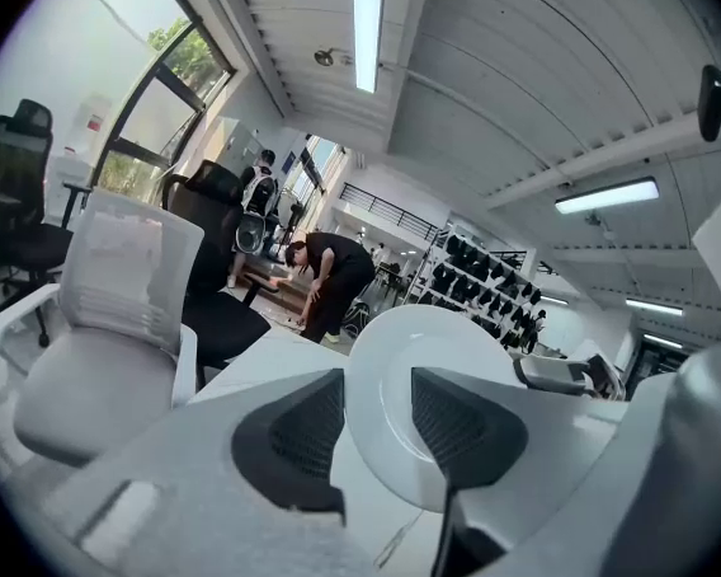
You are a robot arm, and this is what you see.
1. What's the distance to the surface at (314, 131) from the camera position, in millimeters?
2658 millimeters.
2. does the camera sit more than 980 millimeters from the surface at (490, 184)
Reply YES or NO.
YES.
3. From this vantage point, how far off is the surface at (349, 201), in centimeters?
497.8 centimeters.
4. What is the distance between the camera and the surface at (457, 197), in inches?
110.2 inches.
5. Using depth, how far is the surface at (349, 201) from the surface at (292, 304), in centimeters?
365.8 centimeters.
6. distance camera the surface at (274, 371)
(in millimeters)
349 millimeters.
